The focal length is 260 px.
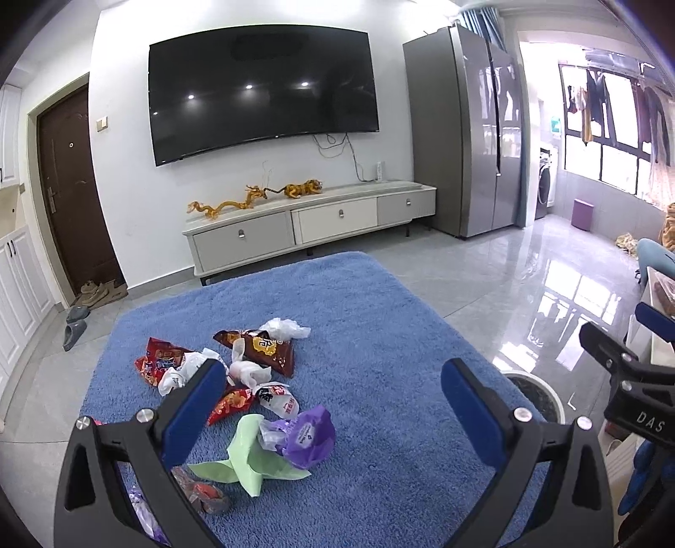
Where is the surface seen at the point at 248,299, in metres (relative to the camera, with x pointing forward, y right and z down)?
(0.456, -0.156, 0.029)

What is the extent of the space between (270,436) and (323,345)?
16.4cm

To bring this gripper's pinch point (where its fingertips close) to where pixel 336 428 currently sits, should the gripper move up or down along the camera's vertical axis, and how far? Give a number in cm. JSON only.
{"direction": "down", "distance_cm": 11.1}

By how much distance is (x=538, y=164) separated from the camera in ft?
6.10

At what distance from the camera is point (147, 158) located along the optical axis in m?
1.16

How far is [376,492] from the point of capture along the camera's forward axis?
168mm

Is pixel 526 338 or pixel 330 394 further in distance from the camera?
pixel 526 338

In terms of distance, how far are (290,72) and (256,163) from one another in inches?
26.99

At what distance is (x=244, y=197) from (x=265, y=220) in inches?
12.25

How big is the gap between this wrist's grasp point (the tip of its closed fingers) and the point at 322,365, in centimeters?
19.3

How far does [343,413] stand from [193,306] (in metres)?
0.36

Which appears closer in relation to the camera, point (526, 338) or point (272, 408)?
point (272, 408)

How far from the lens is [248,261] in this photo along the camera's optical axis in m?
1.50

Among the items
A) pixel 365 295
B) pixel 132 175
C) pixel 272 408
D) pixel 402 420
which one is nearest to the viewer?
pixel 402 420

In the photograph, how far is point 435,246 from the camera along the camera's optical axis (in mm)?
1787

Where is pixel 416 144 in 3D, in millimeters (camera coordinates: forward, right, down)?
(1919, 710, -1204)

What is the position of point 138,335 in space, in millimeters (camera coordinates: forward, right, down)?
(381, -370, 97)

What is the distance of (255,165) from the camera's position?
4.982 ft

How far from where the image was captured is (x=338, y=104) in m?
1.50

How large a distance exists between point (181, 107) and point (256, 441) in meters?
1.72

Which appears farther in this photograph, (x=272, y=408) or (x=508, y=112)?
(x=508, y=112)

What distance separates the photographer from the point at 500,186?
1.77m

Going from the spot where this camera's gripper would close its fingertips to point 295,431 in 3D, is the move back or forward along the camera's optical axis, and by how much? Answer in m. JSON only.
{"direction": "forward", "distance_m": 0.038}

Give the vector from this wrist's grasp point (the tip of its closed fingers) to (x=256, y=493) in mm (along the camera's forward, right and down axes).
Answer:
(16, -61, 129)

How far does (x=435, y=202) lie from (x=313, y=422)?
214.3cm

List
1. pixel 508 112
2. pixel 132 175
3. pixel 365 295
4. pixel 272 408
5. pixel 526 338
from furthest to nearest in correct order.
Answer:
pixel 508 112
pixel 132 175
pixel 526 338
pixel 365 295
pixel 272 408

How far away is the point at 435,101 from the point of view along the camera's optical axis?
5.036 feet
